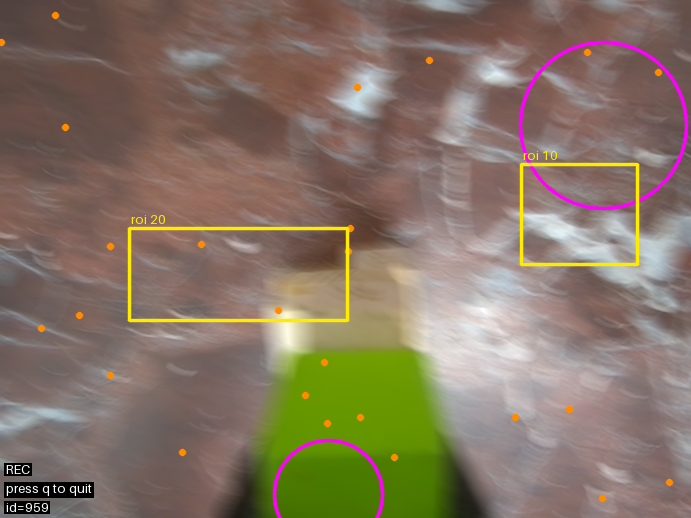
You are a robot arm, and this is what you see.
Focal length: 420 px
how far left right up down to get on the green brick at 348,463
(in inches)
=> Left 0.1 inches / up 1.0 inches
